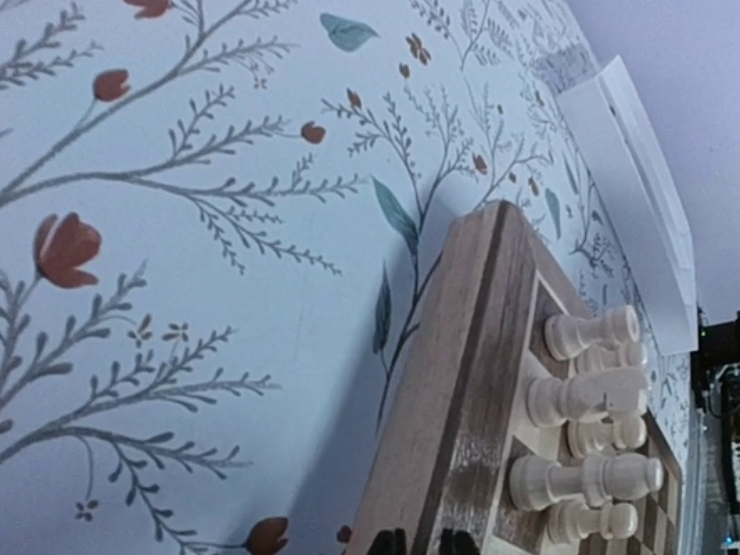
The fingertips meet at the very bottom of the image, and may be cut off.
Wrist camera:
In tool coordinates, the vertical delta from the gripper's pointing axis to the board located at (456, 428) is 11 millimetres up.
With respect to the gripper tips, the lateral displacement of the board located at (456, 428) is 8 millimetres right.
Looking down the gripper's axis, the fingertips are behind the board located at (456, 428) by 29 millimetres.
